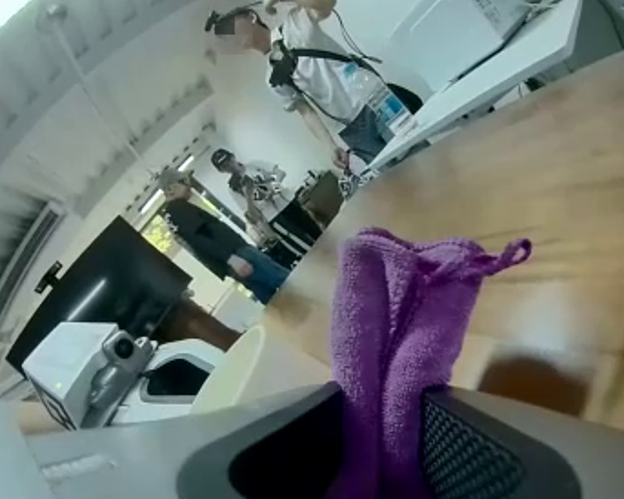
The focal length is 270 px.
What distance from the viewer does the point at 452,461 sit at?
0.065 meters

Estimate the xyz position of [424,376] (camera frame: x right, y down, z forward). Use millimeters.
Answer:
(40, 48, 90)

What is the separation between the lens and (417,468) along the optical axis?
83 millimetres

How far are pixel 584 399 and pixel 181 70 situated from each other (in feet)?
13.279

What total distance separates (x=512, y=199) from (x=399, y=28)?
858mm

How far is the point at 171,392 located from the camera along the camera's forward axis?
0.235 meters

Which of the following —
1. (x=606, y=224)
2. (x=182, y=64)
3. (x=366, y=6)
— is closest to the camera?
(x=606, y=224)

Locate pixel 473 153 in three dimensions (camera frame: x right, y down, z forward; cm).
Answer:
(20.6, -12.9, 30.6)

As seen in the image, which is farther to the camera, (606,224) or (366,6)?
(366,6)

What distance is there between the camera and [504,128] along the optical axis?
27.8cm

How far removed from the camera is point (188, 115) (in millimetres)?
3683

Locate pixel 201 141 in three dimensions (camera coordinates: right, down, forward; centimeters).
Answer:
(-178.4, -166.7, 422.6)

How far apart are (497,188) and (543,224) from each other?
8.6 cm

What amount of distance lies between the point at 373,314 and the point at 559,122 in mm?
276

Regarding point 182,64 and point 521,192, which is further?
point 182,64

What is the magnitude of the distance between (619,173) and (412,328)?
171 millimetres

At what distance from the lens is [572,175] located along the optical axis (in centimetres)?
13.9

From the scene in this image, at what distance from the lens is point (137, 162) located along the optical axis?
3.612 metres

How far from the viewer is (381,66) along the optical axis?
5.745ft

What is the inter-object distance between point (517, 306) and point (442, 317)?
0.069 metres

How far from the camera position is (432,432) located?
0.079 metres

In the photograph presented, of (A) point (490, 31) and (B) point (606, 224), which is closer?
(B) point (606, 224)

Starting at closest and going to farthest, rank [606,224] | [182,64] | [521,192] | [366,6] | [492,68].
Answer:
1. [606,224]
2. [521,192]
3. [492,68]
4. [366,6]
5. [182,64]
